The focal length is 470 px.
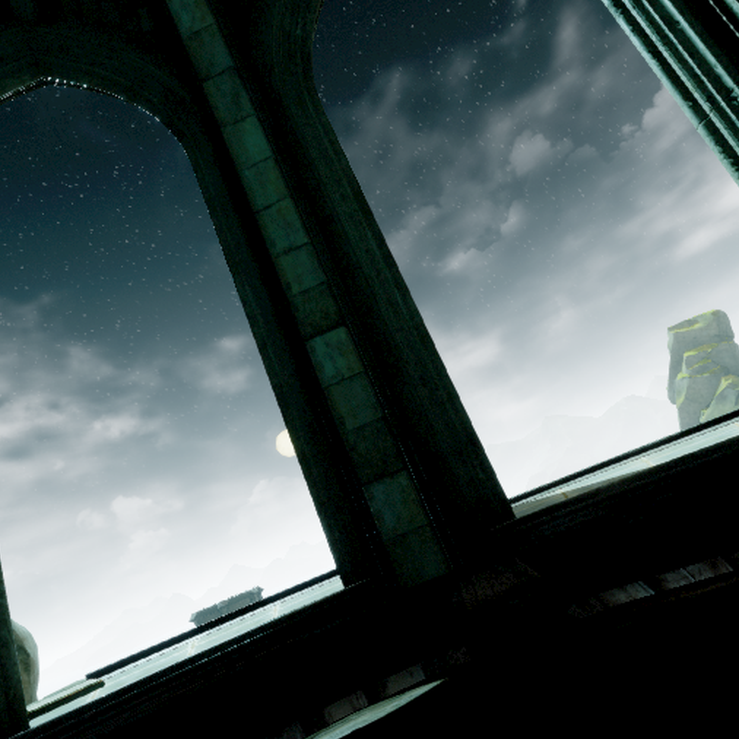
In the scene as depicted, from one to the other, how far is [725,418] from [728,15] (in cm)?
464

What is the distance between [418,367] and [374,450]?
0.82 metres

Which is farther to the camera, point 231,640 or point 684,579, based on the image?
point 231,640

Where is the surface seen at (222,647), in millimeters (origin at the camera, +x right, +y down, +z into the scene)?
(-994, 1888, 2985)

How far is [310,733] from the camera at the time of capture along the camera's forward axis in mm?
2494

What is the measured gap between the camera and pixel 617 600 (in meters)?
2.72

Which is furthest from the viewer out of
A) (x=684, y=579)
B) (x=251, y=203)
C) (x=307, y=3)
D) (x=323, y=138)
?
(x=307, y=3)

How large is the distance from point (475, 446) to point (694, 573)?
4.98 ft

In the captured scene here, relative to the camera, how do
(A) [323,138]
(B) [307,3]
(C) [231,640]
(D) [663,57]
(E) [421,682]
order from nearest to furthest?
1. (E) [421,682]
2. (C) [231,640]
3. (D) [663,57]
4. (A) [323,138]
5. (B) [307,3]

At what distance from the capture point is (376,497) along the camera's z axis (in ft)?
10.5

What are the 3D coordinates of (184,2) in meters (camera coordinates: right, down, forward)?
(-1.64, -3.22, 4.39)

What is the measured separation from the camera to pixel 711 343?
6237cm

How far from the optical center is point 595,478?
17.1 feet

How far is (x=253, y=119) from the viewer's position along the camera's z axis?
423cm

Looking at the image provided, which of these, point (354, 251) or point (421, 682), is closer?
point (421, 682)

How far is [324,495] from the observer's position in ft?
11.6

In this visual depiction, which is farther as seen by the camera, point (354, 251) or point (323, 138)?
point (323, 138)

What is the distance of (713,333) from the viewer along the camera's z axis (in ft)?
204

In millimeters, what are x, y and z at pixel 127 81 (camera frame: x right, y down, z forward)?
(-2400, -2822, 4832)

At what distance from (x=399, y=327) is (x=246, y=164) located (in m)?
1.94

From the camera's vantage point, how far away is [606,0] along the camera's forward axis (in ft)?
11.5

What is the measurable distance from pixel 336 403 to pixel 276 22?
385 cm

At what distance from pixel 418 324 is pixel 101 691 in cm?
408
